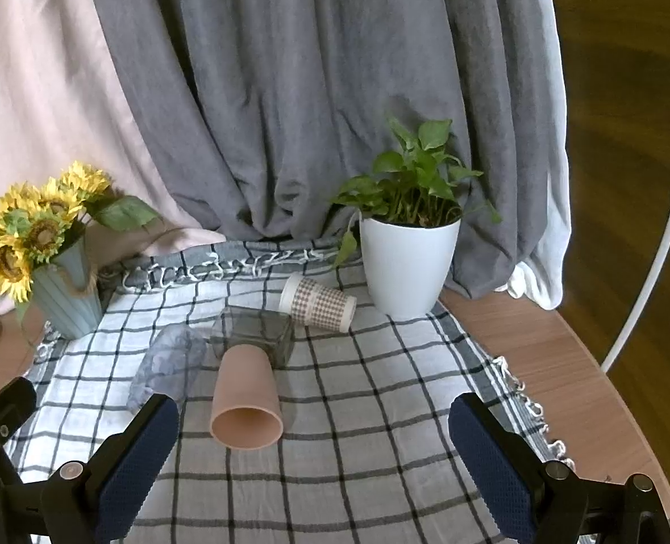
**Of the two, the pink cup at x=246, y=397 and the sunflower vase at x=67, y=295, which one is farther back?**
It would be the sunflower vase.

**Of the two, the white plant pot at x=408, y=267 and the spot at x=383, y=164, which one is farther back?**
It would be the white plant pot at x=408, y=267.

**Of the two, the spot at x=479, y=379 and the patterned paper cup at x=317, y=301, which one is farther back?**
It would be the patterned paper cup at x=317, y=301.

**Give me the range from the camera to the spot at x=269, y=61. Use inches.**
18.4 in from the camera.

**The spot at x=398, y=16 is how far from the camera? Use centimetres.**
37.8 cm from the camera.

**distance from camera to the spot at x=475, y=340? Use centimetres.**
I'd estimate 46.5 cm.

